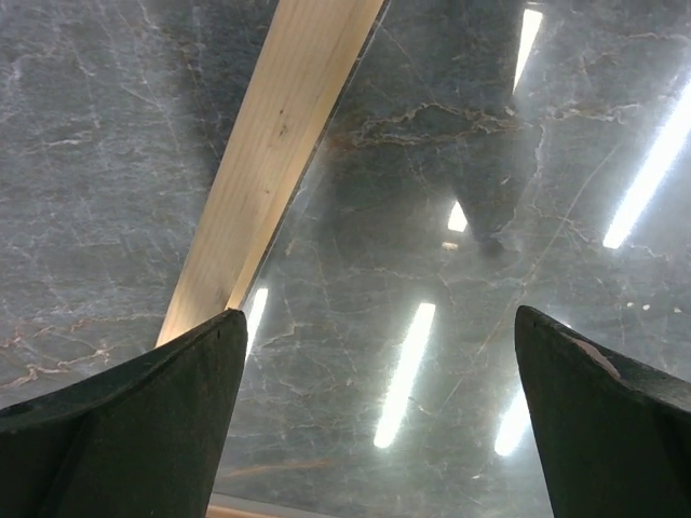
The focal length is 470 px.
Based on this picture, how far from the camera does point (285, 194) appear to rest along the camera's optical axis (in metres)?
0.131

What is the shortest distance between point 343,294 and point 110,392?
0.298 ft

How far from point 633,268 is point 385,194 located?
9.4 centimetres

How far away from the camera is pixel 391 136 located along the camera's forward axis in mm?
131

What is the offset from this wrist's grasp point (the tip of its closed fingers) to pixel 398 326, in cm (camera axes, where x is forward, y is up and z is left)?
(2.8, -0.7, -1.0)

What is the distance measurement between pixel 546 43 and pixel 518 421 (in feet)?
0.550

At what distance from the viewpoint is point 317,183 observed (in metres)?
0.141

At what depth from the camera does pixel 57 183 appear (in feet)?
0.469

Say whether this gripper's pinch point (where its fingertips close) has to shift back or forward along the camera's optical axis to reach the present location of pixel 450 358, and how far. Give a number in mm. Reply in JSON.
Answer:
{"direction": "forward", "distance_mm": 38}

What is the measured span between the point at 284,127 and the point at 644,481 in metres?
0.099

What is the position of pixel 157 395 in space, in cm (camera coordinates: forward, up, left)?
(9.4, -2.7, 3.7)

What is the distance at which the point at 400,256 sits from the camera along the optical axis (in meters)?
0.157

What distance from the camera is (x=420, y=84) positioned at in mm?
122

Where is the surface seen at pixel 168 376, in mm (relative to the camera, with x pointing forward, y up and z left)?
(99, -24, 36)

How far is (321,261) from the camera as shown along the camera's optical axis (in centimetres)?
15.8

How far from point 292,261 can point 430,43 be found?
8.0 cm

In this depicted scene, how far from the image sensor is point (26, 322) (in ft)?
0.581

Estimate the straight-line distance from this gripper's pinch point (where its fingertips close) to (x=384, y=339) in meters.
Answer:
0.034

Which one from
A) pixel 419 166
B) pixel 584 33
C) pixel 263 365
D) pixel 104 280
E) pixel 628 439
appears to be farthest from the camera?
pixel 263 365

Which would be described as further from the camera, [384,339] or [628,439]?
[384,339]

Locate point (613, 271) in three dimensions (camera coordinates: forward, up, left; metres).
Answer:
(0.159, -0.004, -0.096)

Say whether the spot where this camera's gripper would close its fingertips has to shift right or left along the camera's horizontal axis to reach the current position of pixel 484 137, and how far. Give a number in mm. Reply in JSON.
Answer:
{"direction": "right", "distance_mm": 29}

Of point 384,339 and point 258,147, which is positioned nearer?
point 258,147

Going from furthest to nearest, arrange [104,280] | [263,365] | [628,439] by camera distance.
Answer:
[263,365]
[104,280]
[628,439]

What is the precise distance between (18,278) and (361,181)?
0.121 metres

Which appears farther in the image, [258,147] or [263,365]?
[263,365]

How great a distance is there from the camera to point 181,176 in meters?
0.141
